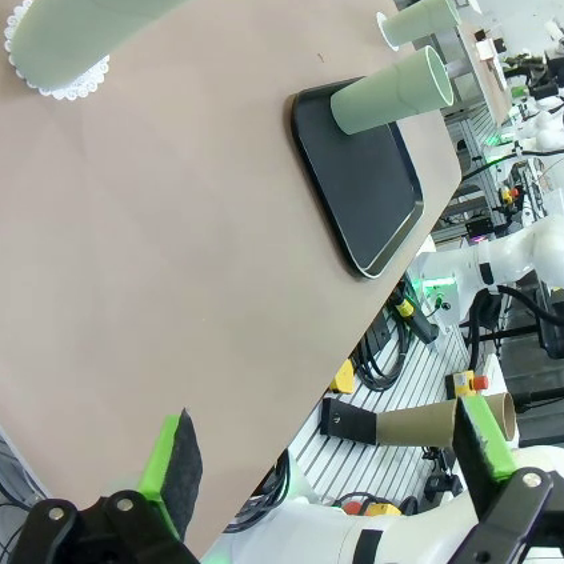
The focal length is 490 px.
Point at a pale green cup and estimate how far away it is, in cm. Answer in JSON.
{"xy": [412, 87], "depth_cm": 58.2}
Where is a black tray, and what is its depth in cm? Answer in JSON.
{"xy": [364, 176], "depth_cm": 70.8}
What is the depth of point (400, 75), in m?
0.587
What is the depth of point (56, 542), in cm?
7.5
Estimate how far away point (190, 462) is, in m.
0.122
